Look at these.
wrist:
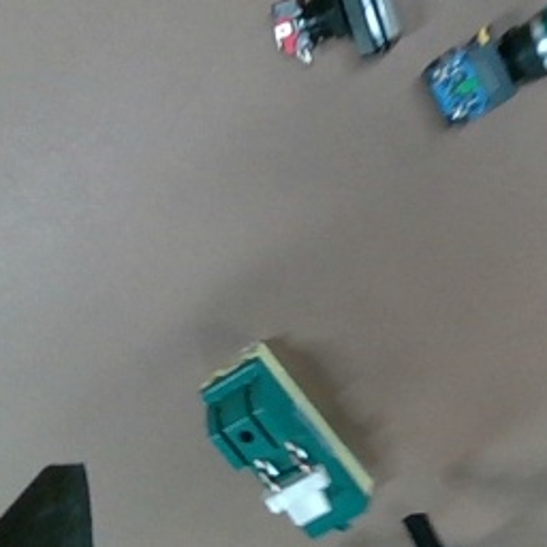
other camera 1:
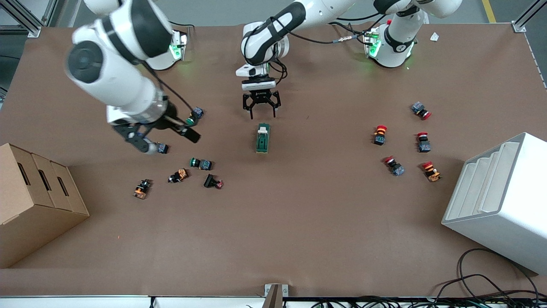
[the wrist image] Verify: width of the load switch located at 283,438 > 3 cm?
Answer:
yes
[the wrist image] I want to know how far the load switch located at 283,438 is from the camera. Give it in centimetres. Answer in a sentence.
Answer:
The camera is 47.6 cm from the load switch located at 283,438.
